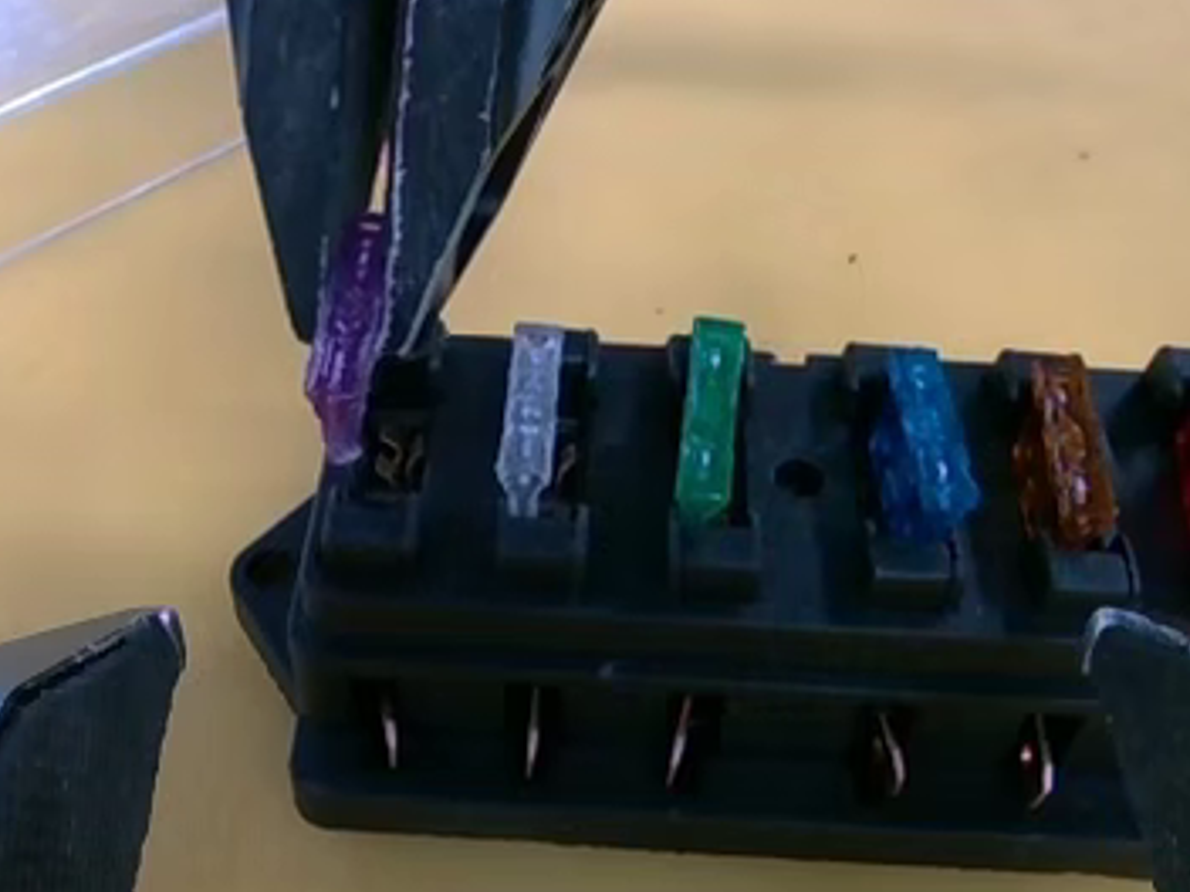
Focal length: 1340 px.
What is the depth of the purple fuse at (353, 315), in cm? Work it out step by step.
Actual size ≈ 2.2 cm
Opposite edges: (324, 453), (375, 215)
Size in pixels = √((375 - 324)² + (453 - 215)²) = 243 px
Depth = focal length · actual size / size in pixels = 1340 · 2.2 / 243 = 12.1 cm
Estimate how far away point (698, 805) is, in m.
0.129
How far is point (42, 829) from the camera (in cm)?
7.5
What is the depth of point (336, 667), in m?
0.124
